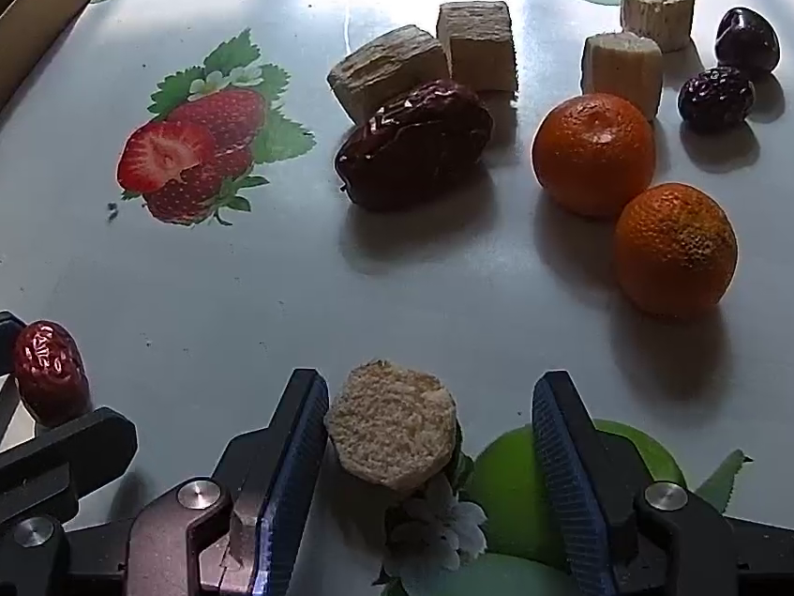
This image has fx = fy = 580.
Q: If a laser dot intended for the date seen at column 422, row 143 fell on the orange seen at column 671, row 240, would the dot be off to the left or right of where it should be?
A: right
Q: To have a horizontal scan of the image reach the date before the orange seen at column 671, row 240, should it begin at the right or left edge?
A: left
